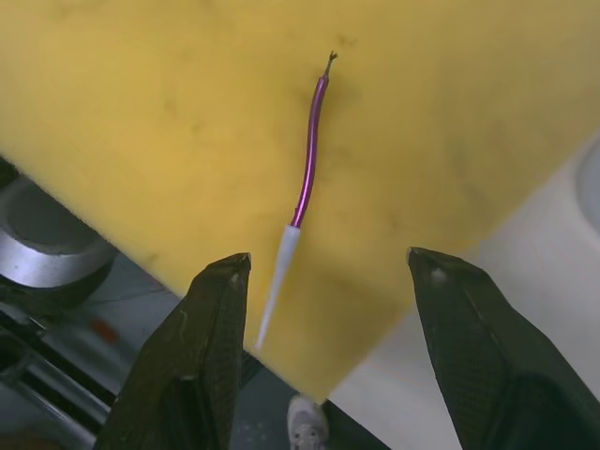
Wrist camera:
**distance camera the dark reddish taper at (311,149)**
4.7 in

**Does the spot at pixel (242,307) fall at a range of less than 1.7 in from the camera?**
No

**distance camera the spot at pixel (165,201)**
5.2 in

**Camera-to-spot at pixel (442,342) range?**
3.1 in

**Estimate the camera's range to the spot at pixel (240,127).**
5.0 in

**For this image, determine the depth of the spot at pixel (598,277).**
5.4 in

